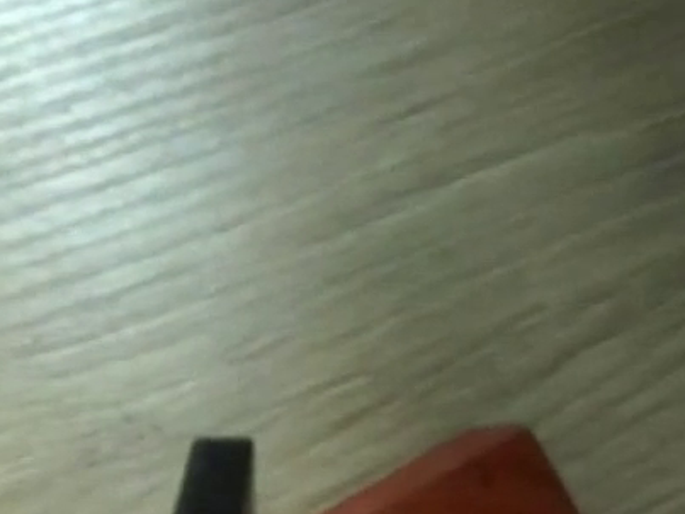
- Depth estimate for pixel <189, 307>, please. I need it in inches.
- Somewhere near 7.7 inches.
- distance from pixel <21, 210> to pixel <113, 232>? I need it in inches.
- The distance is about 0.6 inches.
- How far away from the viewer does pixel <221, 482> sit? I need it in inches.
- I'd estimate 5.5 inches.
- Depth of pixel <113, 232> from the viewer? I need it in inches.
- Depth: 7.7 inches.
- Pixel <317, 165> is how far from the camera? I need it in inches.
- Close to 7.9 inches.
